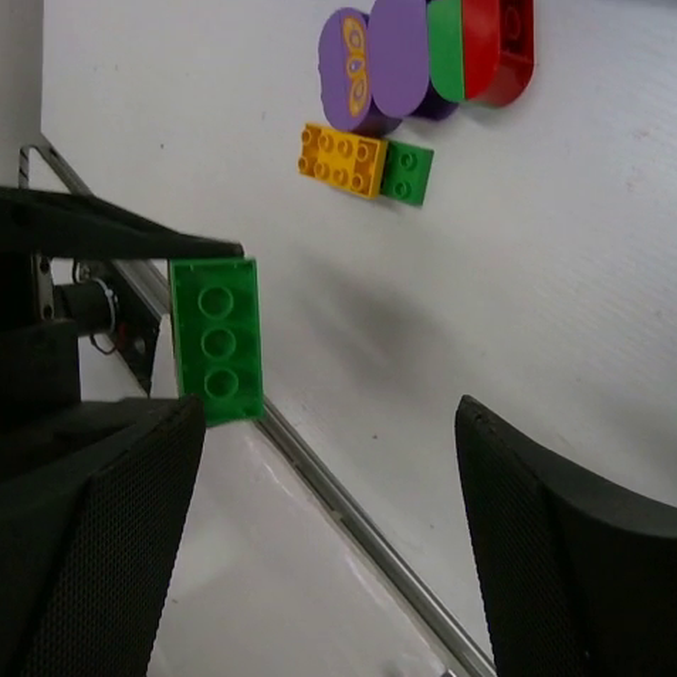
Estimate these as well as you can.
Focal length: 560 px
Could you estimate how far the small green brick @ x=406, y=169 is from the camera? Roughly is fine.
0.31 metres.

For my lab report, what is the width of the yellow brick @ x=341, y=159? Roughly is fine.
0.03 metres.

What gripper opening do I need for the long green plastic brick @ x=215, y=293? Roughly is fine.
0.03 metres.

